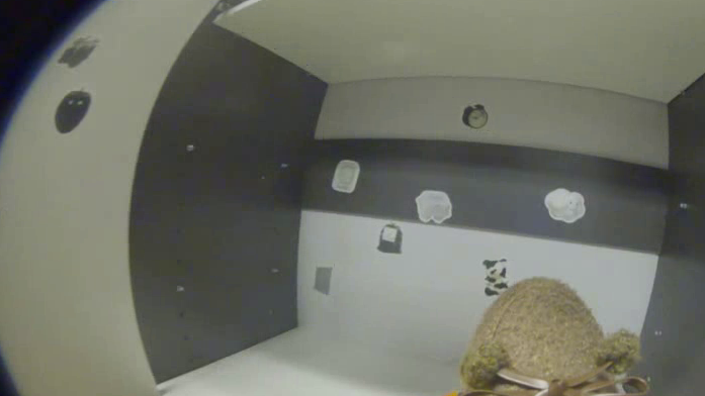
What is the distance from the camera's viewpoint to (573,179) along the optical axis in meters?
0.322

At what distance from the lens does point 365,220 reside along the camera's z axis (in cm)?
44.9

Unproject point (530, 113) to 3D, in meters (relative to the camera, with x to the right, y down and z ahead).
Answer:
(0.212, -0.132, 0.359)

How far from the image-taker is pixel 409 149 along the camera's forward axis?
432 millimetres

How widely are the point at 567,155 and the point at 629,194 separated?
0.096 metres

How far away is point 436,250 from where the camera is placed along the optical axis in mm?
395

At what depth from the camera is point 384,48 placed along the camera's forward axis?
0.377m

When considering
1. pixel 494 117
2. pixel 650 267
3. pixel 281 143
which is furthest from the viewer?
pixel 281 143

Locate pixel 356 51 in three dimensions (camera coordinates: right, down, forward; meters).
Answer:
(-0.012, -0.218, 0.394)

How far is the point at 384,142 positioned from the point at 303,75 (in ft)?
0.582

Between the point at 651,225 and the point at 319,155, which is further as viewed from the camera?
the point at 319,155

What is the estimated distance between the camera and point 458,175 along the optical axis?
1.290 ft

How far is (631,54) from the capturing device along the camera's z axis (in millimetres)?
215

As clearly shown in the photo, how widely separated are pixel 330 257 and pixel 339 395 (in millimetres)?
229

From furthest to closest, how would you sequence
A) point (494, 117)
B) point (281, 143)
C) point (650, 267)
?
1. point (281, 143)
2. point (494, 117)
3. point (650, 267)

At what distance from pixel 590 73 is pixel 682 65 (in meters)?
0.118

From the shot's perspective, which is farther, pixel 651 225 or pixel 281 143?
pixel 281 143

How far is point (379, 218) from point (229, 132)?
0.236 m

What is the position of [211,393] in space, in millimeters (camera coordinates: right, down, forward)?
(-171, 208, 266)

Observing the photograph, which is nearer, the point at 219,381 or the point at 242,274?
the point at 219,381

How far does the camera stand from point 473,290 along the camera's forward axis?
36.5 cm

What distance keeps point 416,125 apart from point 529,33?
0.206m

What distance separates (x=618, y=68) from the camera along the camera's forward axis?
25.2 cm
